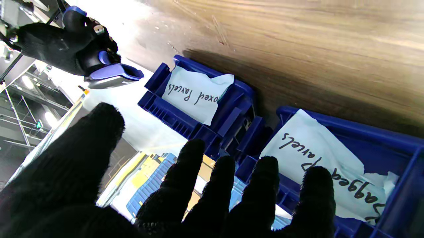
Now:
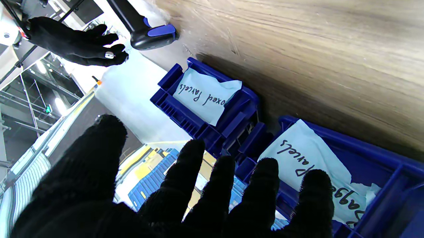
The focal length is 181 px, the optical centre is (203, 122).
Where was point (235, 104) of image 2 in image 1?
[229, 99]
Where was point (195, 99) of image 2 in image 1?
[185, 98]
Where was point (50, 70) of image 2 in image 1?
[37, 85]
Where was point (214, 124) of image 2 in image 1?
[209, 123]
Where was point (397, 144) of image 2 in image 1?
[410, 126]
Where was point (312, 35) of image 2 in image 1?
[309, 10]
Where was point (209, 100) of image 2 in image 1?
[201, 98]
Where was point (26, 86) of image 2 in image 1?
[14, 103]
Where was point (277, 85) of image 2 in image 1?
[272, 74]
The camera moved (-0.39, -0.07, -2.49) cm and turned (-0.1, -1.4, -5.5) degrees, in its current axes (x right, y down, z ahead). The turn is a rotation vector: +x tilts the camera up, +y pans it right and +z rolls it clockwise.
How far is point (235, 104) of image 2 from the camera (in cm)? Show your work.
Match in image 1: (229, 99)
Lens distortion: small
Without the rotation = (229, 99) rotated by (0.1, 1.4, 5.5) degrees = (236, 101)
Shift in y = 101 - 104 = -3 px, too small to triangulate
Depth by eye ≈ 33.4 cm
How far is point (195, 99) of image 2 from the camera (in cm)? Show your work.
Match in image 1: (185, 98)
Lens distortion: small
Without the rotation = (185, 98) rotated by (0.1, 1.4, 5.5) degrees = (192, 96)
Shift in x = 192 - 195 = -3 px, too small to triangulate
Depth by eye ≈ 37.8 cm
